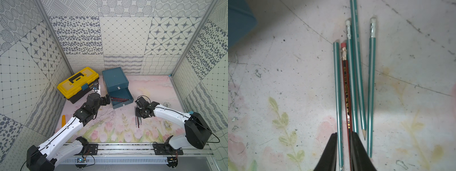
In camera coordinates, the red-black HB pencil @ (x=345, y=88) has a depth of 12.6 centimetres.
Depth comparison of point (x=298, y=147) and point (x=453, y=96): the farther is point (x=298, y=147).
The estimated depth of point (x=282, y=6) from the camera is 12.6 centimetres.
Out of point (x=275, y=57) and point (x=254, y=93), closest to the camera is point (x=275, y=57).
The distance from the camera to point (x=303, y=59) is 13.6 centimetres.
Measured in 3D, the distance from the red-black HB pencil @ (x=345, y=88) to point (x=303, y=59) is 7.2 centimetres.
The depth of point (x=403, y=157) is 13.5 centimetres.
